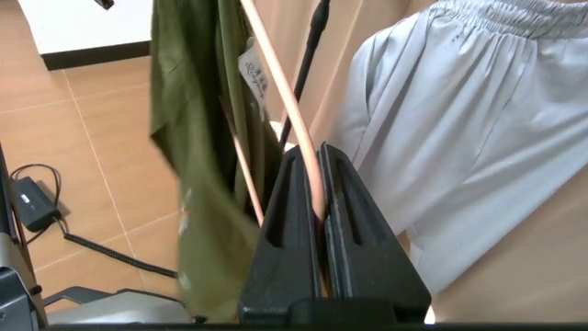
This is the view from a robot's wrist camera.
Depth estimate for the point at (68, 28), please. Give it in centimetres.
162.6 centimetres.
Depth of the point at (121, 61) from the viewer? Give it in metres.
Looks like 1.805 metres.
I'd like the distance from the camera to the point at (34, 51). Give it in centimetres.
Depth: 168.8 centimetres.
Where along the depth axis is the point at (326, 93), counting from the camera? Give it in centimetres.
Approximately 107.3 centimetres.
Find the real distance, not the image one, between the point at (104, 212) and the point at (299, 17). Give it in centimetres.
roughly 105.5 centimetres
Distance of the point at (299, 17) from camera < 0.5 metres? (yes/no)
No
